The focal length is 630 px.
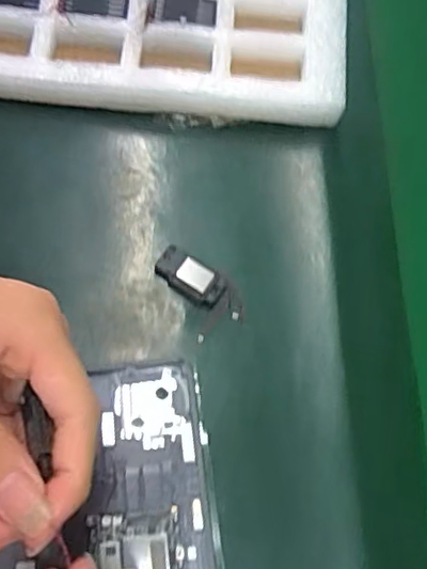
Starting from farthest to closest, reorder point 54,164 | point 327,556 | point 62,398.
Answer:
point 54,164 → point 327,556 → point 62,398

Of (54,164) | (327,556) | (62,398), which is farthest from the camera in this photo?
(54,164)

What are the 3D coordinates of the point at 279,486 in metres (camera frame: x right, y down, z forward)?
(0.034, 0.107, 0.342)

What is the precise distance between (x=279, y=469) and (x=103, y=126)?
0.223 metres

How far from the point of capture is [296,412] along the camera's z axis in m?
0.350

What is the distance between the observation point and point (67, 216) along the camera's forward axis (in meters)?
0.359

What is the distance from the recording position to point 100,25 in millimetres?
371

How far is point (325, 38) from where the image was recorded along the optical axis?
37.3 cm

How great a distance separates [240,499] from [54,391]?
16.0 centimetres

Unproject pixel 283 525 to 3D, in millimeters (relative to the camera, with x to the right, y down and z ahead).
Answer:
(36, 126, 337)

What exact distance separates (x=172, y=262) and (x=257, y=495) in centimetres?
13.3

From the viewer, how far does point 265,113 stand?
1.220ft

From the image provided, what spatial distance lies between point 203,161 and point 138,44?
81mm

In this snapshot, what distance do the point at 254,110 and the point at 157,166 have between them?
0.216 ft

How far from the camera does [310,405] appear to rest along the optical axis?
1.153ft

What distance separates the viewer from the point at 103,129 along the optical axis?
37.8 centimetres

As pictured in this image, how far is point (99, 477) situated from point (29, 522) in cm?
9.8

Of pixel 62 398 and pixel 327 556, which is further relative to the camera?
pixel 327 556

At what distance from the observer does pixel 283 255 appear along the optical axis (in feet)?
1.185

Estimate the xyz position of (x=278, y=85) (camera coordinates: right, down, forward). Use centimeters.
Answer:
(3.7, -11.5, 36.1)

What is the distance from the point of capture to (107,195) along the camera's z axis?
365mm

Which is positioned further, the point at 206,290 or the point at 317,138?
the point at 317,138
